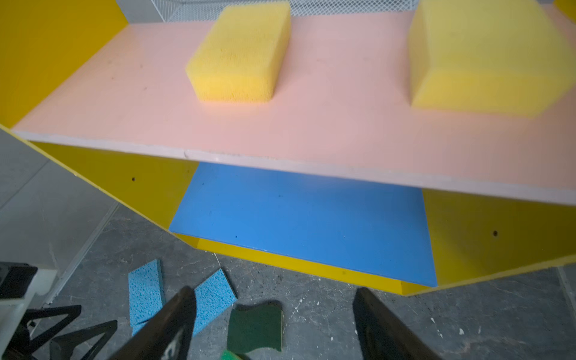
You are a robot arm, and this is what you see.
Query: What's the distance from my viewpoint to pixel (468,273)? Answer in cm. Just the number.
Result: 25.2
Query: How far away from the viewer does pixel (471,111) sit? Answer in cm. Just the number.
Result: 13.5
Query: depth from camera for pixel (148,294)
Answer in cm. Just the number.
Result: 47.8
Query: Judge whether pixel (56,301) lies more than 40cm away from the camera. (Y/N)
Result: Y
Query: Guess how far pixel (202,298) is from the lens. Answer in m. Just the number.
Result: 0.458
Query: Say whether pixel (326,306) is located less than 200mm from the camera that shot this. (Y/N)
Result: N
